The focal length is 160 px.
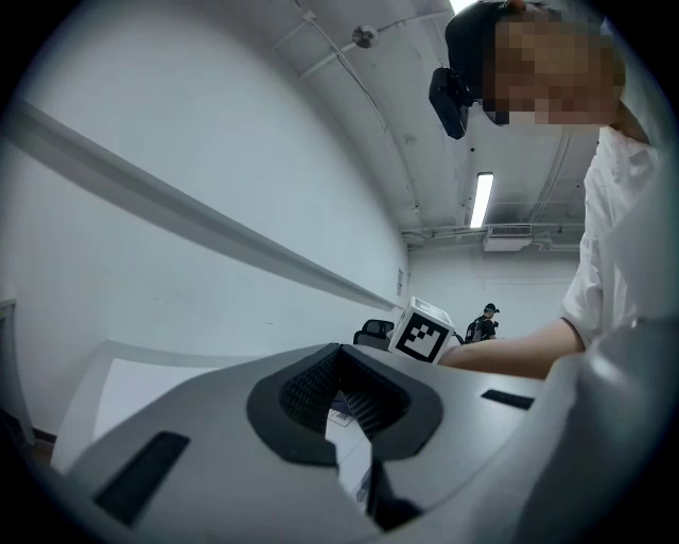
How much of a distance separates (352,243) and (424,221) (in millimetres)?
2242

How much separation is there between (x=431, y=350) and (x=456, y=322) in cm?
368.7

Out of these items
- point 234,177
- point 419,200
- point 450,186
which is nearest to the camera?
point 234,177

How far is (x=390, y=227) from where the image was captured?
271.9 centimetres

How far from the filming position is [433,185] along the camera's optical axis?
2.184 m

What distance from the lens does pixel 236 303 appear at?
33.03 inches

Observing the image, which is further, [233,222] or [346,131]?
[346,131]

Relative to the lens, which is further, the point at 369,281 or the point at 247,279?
the point at 369,281

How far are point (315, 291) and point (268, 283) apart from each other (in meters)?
0.462

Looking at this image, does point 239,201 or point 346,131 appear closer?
point 239,201

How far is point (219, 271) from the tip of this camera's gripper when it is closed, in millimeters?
942

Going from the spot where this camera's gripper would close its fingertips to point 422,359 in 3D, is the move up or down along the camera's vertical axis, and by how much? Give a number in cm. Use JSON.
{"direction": "down", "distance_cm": 5.6}

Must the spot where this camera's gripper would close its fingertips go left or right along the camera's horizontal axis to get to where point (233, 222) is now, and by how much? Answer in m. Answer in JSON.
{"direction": "left", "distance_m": 0.559}

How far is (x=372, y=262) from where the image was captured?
2.043 metres

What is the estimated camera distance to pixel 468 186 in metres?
2.022

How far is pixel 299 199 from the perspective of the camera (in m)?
1.075

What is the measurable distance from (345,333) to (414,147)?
2514 millimetres

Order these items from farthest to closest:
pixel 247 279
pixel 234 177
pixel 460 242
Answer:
pixel 460 242
pixel 247 279
pixel 234 177

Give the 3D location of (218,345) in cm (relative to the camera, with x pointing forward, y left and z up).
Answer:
(72.5, 68.3, -43.0)

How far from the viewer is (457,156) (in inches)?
62.58

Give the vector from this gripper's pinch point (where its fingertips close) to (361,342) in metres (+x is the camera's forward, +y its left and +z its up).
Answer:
(1.400, -0.207, -0.678)

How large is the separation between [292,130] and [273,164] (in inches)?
16.01

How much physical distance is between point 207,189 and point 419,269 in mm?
3979

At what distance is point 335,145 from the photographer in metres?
1.437

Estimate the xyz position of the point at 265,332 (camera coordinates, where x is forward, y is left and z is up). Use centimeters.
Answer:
(98.5, 49.7, -42.2)

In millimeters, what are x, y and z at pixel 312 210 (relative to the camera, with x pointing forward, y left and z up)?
(1179, 208, 448)

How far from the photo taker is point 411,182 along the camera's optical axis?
7.375ft
